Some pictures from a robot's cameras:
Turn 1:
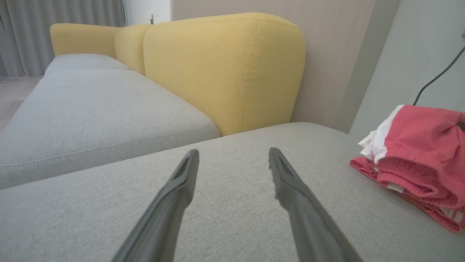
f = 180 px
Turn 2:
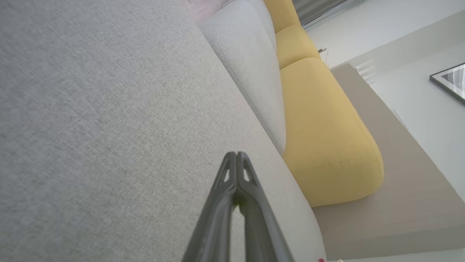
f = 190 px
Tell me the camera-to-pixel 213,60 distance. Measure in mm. Roughly 371 mm.
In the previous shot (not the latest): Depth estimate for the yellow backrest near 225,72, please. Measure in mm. Roughly 577 mm.
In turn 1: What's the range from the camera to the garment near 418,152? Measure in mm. Roughly 242 mm.
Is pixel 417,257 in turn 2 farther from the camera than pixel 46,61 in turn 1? No.
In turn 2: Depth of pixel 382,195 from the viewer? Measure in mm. Roughly 790 mm.
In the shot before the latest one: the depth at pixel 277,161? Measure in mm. Roughly 92 mm.
